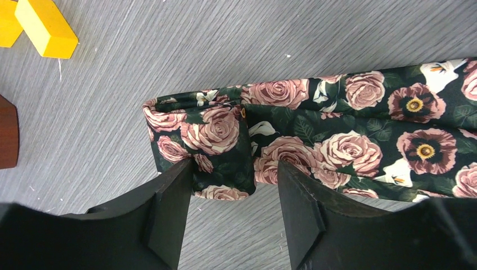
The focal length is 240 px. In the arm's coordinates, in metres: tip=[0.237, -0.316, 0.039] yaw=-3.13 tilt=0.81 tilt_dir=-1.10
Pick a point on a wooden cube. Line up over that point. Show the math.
Wooden cube: at (9, 116)
Going straight down, the gripper lands at: (233, 165)
Gap right in the picture: about -0.314 m
Gap up in the picture: about 0.017 m
Picture right, in the arm's axes = (cos(yaw), sin(yaw)) = (cos(-3.13), sin(-3.13)) = (-1.000, -0.012)
Picture up, in the arm's axes = (-sin(yaw), cos(yaw)) = (0.012, -1.000)
Move = gap right * picture right + gap up * picture up = -0.314 * (-1.000, -0.012) + 0.017 * (0.012, -1.000) = (0.314, -0.013) m
Goal = tip + move = (0.237, -0.316) + (0.314, -0.013) = (0.551, -0.329) m
Distance to move = sqrt(0.314^2 + (-0.013)^2) = 0.314 m
Lined up already (within 0.02 m)? 0.314 >= 0.02, so no
